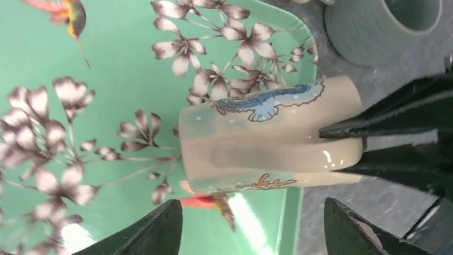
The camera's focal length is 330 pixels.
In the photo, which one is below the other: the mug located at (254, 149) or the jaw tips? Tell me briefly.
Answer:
In the photo, the jaw tips are below the mug located at (254, 149).
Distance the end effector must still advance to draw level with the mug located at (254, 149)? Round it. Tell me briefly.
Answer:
About 0.07 m, forward only.
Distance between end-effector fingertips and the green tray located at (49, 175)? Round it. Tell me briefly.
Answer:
The green tray is 0.21 m away.
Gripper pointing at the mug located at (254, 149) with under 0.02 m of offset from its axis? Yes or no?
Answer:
No
